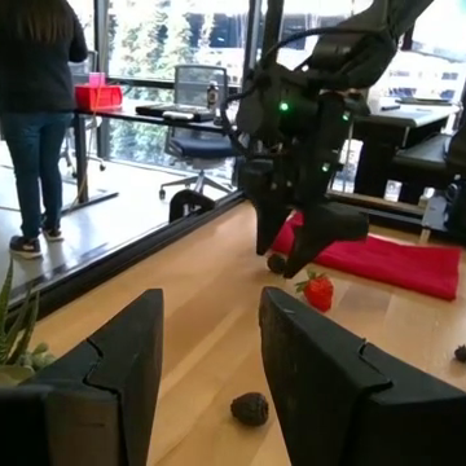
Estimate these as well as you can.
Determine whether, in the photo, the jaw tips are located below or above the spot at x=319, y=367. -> above
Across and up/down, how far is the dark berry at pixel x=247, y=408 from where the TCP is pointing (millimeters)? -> 44 millimeters right, 175 millimeters down
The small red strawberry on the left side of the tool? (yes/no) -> no
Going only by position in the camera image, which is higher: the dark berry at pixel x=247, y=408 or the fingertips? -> the fingertips
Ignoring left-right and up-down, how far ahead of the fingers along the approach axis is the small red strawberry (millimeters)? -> ~325 millimeters
